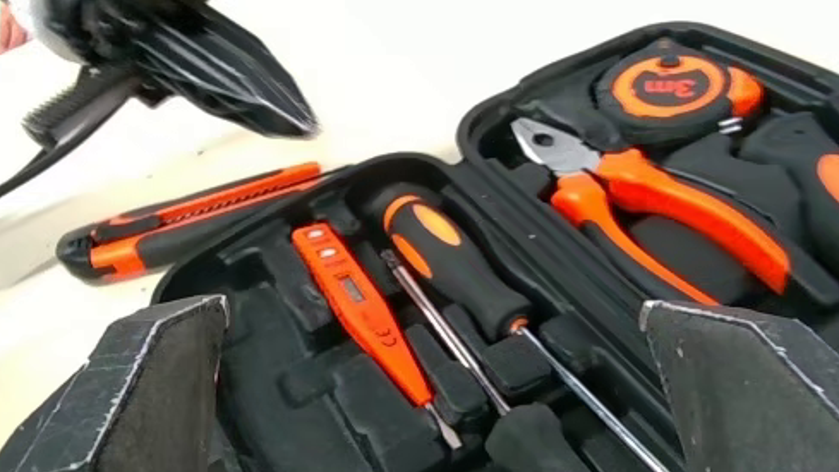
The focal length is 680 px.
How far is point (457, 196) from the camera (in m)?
0.282
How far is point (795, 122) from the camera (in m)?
0.264
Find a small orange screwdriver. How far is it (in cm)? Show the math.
Pixel: (356, 301)
Edges: (362, 348), (399, 325)
Size in pixels = √((399 − 362)² + (348 − 325)²) = 44 px
Physical size ≈ 1.6 cm
Depth = focal length × physical size / size in pixels = 680 × 1.6 / 44 = 24.7 cm
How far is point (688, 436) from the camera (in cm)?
9.0
